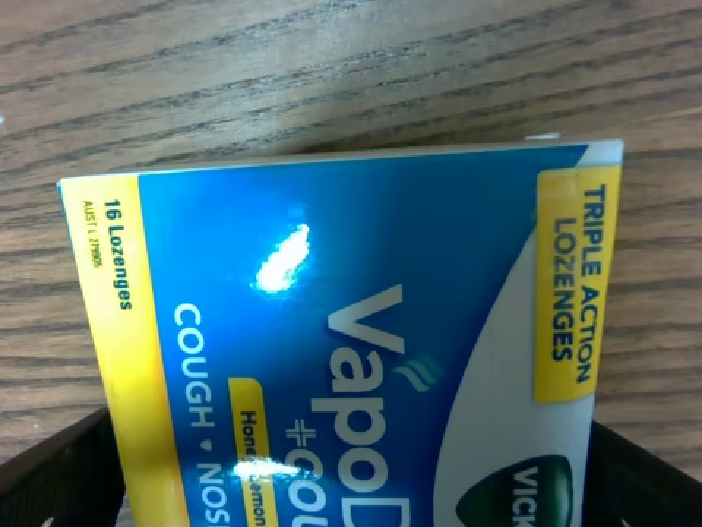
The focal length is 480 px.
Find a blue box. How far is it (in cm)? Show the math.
Pixel: (335, 309)
Opposite edges: (98, 355), (599, 333)
Span in pixels = √((599 − 98)² + (355 − 333)²) = 501 px
Actual span ≈ 7.3 cm
Distance = focal length × actual span ÷ span in pixels = 480 × 7.3 ÷ 501 = 7.0 cm
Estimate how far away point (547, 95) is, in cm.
9.1
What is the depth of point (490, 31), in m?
0.088
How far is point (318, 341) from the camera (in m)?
0.067
